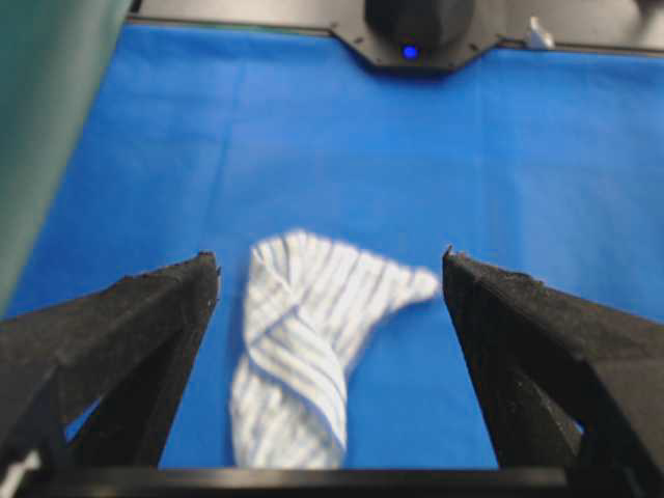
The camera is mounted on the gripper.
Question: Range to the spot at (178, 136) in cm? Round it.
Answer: 72

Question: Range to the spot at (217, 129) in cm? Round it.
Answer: 73

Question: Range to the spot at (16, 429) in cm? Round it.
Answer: 9

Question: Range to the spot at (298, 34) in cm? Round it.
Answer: 83

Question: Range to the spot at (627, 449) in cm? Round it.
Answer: 9

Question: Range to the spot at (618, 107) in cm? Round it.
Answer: 75

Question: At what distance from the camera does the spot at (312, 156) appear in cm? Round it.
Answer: 70

